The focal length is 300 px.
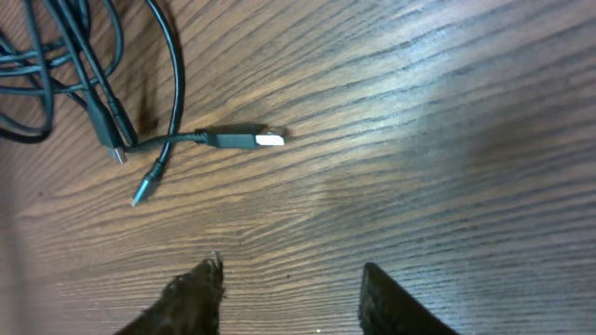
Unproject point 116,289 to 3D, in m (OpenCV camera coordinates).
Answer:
(-0.156, 0.109, 0.262)

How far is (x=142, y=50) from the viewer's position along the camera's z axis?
19.0 cm

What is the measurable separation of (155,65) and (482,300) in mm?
216

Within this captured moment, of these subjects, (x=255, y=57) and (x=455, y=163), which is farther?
(x=255, y=57)

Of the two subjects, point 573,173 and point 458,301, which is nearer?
point 573,173

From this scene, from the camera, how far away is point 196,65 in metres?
0.174

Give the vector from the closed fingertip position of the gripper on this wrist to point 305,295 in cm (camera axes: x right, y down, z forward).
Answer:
(0.6, 4.0, 7.9)

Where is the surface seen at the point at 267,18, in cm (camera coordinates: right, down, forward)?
(-1.4, -7.3, 14.8)

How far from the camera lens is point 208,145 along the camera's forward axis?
18.2cm

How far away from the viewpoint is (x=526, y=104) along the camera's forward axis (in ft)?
0.365

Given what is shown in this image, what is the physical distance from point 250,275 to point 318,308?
47mm

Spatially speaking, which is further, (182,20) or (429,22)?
(182,20)

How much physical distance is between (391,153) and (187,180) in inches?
5.07

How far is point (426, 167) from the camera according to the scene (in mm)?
131

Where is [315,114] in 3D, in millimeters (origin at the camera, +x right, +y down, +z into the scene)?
(10, -25, 148)

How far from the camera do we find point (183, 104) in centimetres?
18.4

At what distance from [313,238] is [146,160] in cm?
12.9

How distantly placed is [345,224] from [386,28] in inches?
3.66

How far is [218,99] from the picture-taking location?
0.563 feet

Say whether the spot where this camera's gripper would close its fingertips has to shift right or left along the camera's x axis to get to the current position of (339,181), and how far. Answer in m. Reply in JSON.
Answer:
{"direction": "right", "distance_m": 0.022}

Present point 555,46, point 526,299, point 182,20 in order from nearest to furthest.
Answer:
point 555,46 → point 526,299 → point 182,20

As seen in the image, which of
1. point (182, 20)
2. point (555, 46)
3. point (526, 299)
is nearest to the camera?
point (555, 46)

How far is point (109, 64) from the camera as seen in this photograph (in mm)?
199

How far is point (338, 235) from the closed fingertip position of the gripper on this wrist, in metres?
0.066

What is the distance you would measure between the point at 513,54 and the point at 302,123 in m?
0.090

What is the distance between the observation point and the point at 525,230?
0.393ft

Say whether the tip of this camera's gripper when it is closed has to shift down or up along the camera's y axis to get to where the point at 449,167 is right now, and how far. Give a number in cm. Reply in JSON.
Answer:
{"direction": "up", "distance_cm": 3.4}
